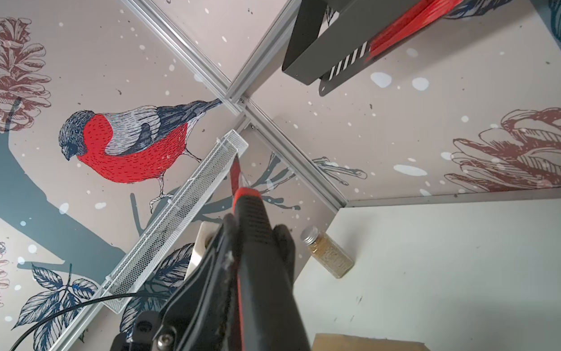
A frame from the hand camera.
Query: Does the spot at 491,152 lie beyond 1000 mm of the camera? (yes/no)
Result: No
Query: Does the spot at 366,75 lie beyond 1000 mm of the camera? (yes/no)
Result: No
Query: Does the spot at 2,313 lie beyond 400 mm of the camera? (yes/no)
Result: Yes
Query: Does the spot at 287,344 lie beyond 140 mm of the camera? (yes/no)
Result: No
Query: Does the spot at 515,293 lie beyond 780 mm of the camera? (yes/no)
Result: No
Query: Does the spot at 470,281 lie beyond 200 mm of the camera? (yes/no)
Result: Yes
